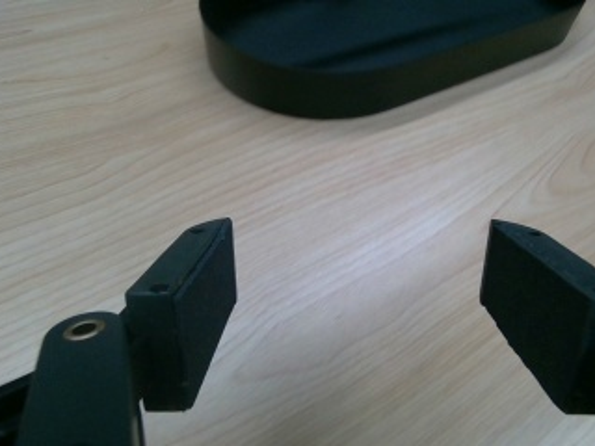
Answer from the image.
Any table in view?
Yes.

